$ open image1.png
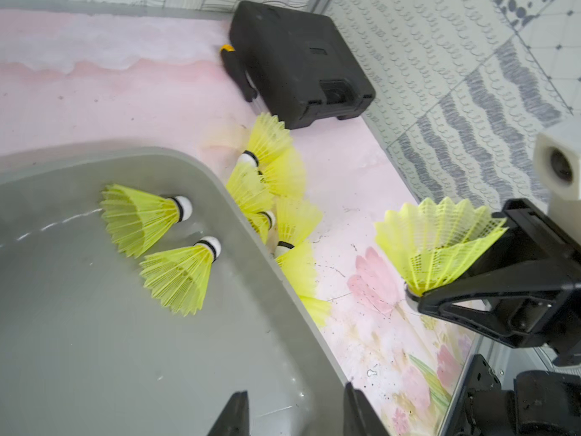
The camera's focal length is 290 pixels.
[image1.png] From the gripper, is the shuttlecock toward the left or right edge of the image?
Left.
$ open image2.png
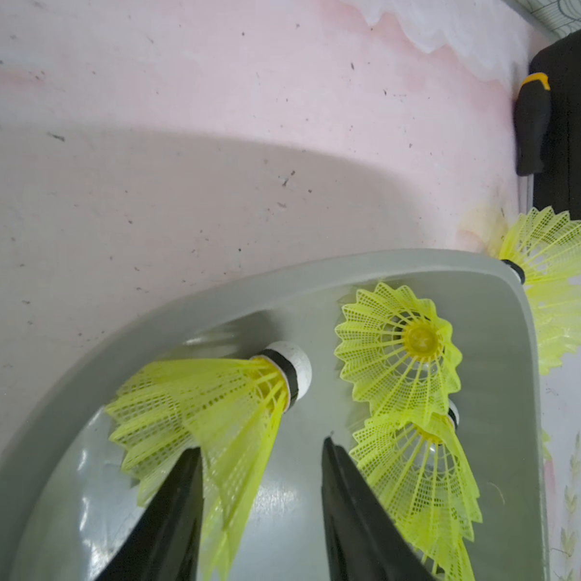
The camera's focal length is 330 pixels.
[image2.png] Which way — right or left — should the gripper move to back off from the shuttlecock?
Left.
